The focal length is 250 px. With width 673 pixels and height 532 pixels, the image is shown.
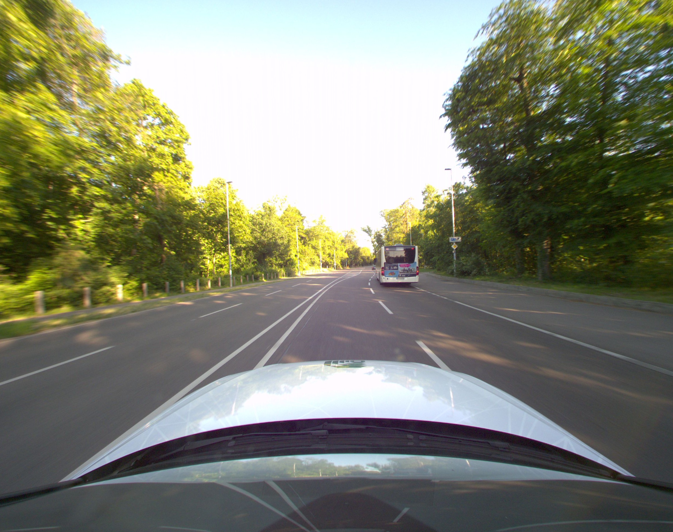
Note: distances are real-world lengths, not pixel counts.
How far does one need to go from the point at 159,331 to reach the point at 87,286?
9.26m

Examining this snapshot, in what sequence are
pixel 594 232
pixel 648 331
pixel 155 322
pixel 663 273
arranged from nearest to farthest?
pixel 648 331 → pixel 155 322 → pixel 663 273 → pixel 594 232

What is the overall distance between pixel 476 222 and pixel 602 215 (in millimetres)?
13607

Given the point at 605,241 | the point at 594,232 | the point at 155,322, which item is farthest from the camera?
the point at 594,232

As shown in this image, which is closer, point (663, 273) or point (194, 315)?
point (194, 315)

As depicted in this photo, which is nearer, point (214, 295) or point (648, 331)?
point (648, 331)

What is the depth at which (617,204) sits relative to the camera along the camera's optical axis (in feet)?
36.2

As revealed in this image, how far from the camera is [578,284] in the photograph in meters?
12.4

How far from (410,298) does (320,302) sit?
13.8ft

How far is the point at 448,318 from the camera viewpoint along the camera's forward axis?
23.9 feet

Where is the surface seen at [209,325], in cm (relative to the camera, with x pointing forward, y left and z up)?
(695, 365, -166)

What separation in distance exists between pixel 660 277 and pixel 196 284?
25.5 metres

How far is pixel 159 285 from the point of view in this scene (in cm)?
1727

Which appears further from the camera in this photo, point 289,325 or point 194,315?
point 194,315

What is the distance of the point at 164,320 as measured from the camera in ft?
25.6

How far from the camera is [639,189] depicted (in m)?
9.19

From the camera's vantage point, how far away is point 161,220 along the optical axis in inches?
651

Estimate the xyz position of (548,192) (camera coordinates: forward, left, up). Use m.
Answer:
(13.95, -11.47, 3.92)

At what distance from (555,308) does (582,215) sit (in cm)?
727

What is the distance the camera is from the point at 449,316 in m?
7.53

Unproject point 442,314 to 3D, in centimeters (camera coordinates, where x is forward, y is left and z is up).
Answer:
(786, -316, -153)

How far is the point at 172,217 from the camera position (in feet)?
67.9

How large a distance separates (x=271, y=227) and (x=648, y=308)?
36216mm
